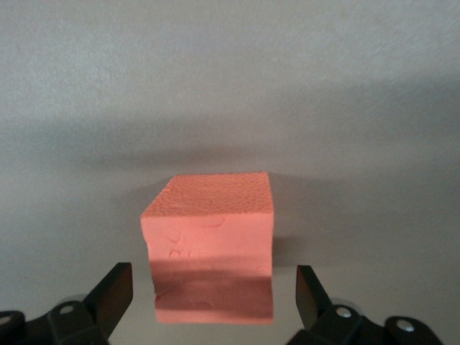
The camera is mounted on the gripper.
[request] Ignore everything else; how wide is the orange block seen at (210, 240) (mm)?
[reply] 55 millimeters.
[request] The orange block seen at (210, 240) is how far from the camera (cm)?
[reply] 11.9 centimeters.
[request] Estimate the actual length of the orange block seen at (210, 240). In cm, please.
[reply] 8.0 centimeters.
